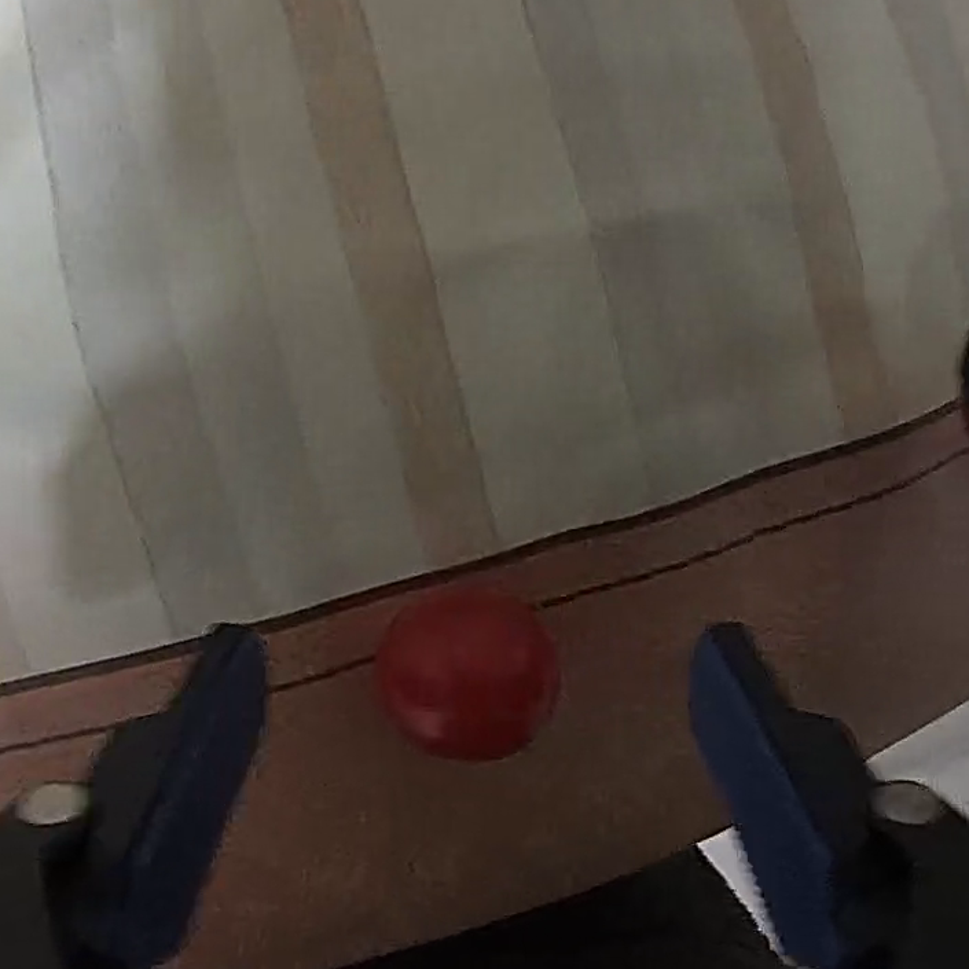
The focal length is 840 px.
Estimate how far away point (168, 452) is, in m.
0.13
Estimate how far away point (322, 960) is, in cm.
14.6
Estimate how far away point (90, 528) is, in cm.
13.0
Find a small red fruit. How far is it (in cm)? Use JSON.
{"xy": [463, 663], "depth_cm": 13.0}
